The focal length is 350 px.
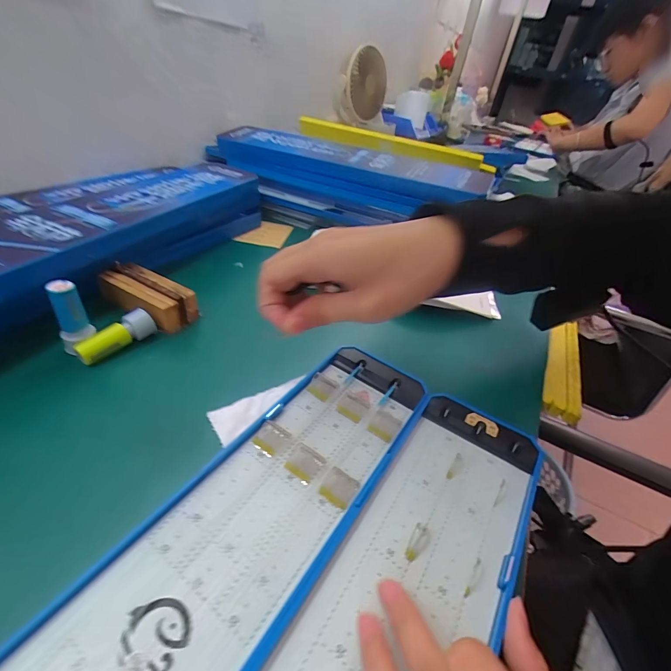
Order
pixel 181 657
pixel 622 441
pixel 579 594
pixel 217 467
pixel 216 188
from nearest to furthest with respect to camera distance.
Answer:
pixel 181 657
pixel 217 467
pixel 579 594
pixel 216 188
pixel 622 441

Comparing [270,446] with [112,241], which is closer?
[270,446]

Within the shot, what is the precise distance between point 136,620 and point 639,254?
0.392m

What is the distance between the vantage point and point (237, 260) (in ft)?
1.480

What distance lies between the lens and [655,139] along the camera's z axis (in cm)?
125.1

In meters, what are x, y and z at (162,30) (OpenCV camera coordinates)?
(-0.258, -0.453, 0.518)

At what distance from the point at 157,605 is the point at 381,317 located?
184mm

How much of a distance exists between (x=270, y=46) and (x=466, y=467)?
872mm

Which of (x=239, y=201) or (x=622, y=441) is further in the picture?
(x=622, y=441)

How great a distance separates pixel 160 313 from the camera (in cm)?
31.0

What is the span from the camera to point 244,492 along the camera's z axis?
8.39 inches

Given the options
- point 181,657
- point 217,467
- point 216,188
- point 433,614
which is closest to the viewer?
point 181,657

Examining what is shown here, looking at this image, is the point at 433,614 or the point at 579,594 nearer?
the point at 433,614

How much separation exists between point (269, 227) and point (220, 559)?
18.45 inches

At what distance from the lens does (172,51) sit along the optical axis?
0.544 meters

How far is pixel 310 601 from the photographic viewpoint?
17.4 cm

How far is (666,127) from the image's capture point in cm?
124.5

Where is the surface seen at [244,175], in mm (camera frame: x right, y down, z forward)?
(-134, -237, 515)

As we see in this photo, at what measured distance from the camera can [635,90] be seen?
47.98 inches

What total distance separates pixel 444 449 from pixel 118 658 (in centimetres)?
20.9

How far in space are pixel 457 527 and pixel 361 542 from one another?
61mm

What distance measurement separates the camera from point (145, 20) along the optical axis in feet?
1.646

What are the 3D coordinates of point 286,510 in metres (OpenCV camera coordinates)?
(-0.029, 0.105, 0.208)
